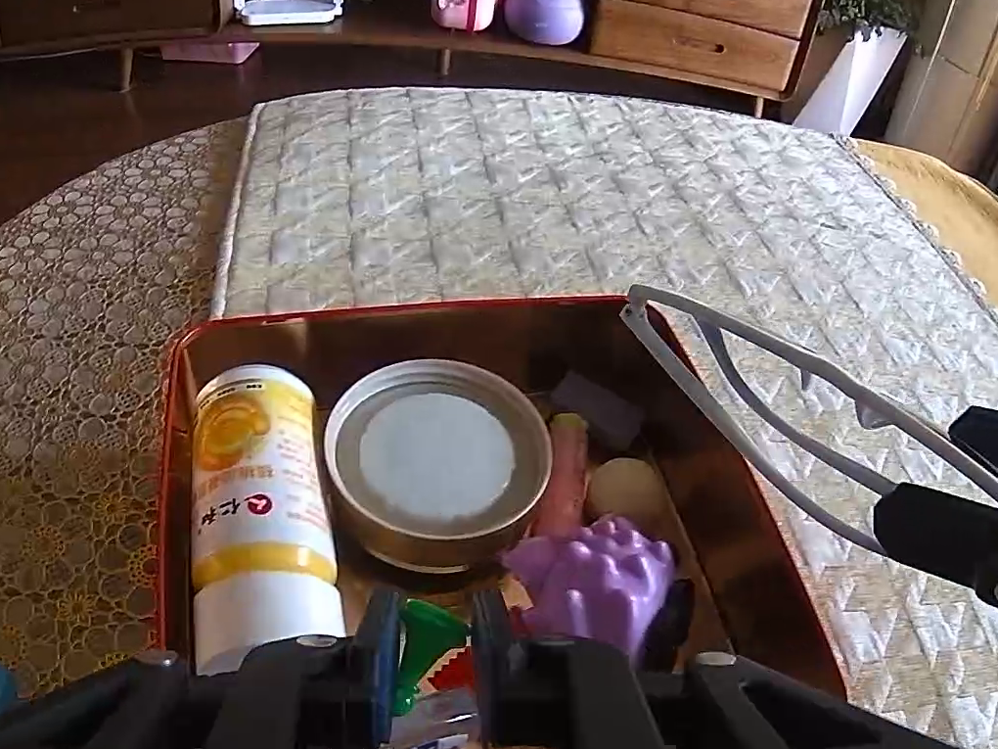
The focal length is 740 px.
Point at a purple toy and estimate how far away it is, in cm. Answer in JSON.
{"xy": [596, 584], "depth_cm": 20.4}
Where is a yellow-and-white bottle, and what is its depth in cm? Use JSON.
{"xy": [264, 566], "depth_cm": 20.1}
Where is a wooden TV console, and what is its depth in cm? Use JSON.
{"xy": [704, 9], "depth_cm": 136.1}
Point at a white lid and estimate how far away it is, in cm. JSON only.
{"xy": [248, 610], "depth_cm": 19.3}
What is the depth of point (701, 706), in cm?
8.1
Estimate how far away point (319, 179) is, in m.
0.420
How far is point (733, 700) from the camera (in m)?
0.078
